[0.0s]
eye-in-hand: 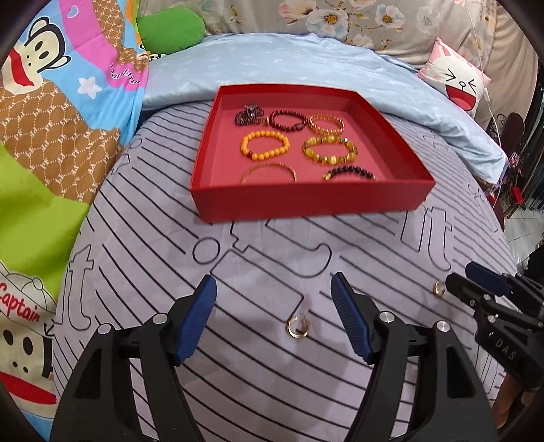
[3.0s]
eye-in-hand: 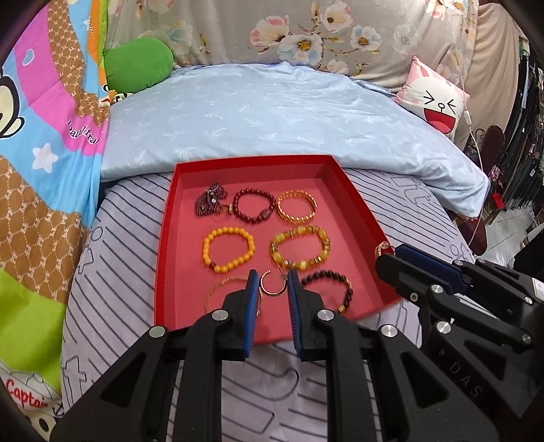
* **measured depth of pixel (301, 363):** 16.8 centimeters
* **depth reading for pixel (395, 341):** 5.6 centimeters
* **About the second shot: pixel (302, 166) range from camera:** 32.3 centimeters
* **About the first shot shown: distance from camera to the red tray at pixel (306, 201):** 17.7 centimeters
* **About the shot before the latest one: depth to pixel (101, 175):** 23.4 centimeters
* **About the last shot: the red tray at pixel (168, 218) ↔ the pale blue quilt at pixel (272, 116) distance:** 33.2 centimeters
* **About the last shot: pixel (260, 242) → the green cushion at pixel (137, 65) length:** 86.7 centimeters
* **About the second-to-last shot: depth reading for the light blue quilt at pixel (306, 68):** 40.6 centimeters
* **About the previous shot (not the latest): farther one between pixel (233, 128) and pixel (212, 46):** pixel (212, 46)
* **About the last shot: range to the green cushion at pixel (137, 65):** 52.2 centimeters
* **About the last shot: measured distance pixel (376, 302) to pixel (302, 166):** 22.6 centimeters
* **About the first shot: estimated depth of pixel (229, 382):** 11.8 centimeters
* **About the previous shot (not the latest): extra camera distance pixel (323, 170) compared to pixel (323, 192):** 7.0 centimeters
